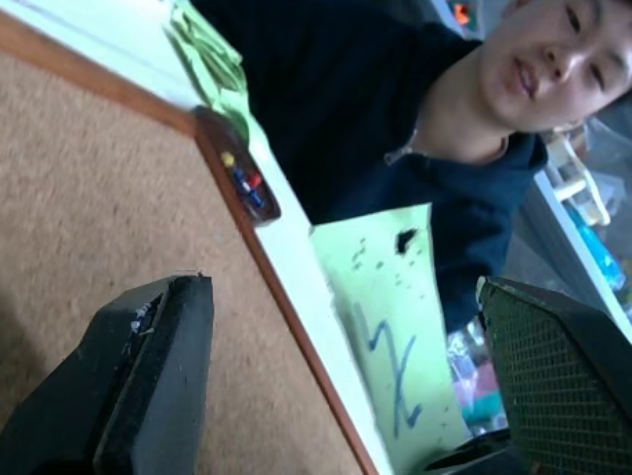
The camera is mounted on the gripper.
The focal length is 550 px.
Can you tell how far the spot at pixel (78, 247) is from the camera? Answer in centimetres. Approximately 15.3 cm.
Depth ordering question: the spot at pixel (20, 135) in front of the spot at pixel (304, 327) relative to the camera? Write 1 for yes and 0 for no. 1
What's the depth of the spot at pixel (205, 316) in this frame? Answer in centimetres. Approximately 11.6 cm.
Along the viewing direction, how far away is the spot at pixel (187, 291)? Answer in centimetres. Approximately 9.3 cm.
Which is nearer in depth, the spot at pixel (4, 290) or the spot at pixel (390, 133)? The spot at pixel (4, 290).
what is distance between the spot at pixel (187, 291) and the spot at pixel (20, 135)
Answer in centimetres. Approximately 9.9 cm.
